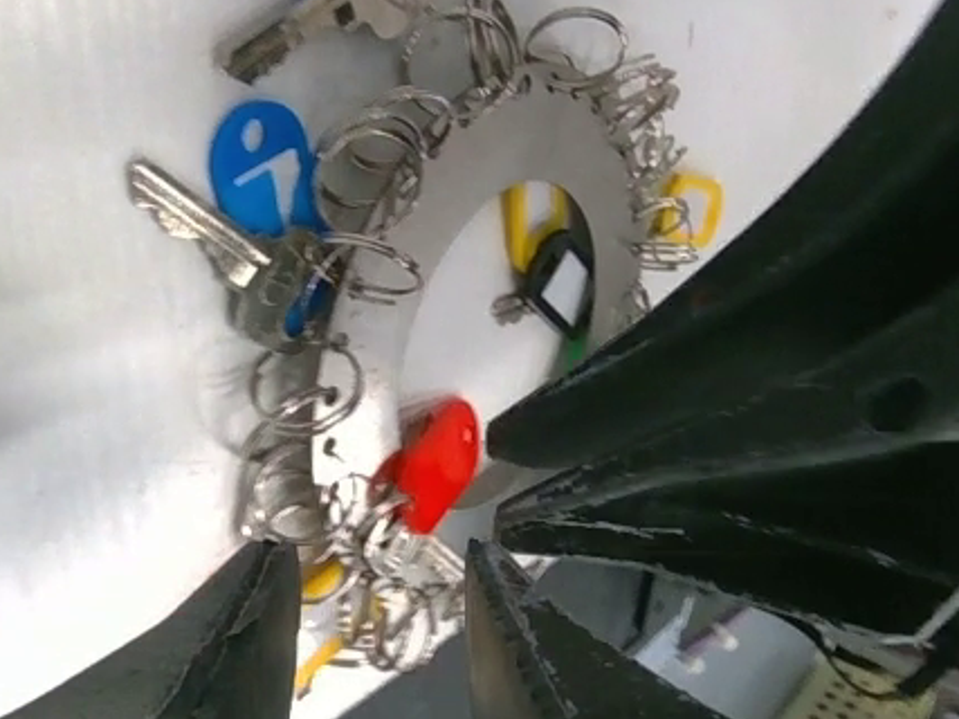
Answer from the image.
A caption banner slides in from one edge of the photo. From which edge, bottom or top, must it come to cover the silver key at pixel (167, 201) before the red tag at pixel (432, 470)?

Top

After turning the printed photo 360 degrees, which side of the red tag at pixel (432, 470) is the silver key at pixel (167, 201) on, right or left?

Left

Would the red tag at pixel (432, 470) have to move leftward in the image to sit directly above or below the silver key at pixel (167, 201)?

Yes

